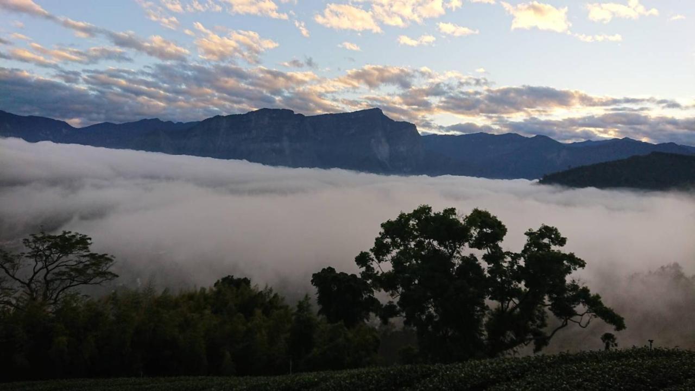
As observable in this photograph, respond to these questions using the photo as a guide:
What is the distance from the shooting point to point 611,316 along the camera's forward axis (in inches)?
1147

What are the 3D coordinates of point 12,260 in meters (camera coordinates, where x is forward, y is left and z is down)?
(43.72, 36.98, 7.16)

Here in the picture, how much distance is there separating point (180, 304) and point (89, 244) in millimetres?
13028

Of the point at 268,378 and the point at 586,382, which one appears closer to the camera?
the point at 586,382

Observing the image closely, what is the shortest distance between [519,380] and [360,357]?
61.8ft

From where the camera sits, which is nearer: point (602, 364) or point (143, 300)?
point (602, 364)

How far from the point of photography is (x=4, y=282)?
4697 cm

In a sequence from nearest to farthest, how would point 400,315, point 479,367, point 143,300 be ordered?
point 479,367, point 400,315, point 143,300

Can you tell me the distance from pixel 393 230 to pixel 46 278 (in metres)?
40.8

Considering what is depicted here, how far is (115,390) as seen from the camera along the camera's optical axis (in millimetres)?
26297

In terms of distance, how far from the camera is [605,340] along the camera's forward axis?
110ft

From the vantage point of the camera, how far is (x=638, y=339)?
254 ft

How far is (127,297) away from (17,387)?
1491 cm

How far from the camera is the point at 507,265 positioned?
103ft

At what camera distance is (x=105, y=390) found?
87.6 ft

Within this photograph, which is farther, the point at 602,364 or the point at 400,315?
the point at 400,315

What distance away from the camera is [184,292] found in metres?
55.2

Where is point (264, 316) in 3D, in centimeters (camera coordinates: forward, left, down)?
(4738, 996, 1444)

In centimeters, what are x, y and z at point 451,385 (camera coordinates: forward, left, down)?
(2033, -533, 973)

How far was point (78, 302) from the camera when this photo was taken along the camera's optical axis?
128 feet

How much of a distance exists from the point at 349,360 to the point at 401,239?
12092 mm

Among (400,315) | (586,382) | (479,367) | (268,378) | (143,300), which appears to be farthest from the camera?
(143,300)

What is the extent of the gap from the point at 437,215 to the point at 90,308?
31.5 metres
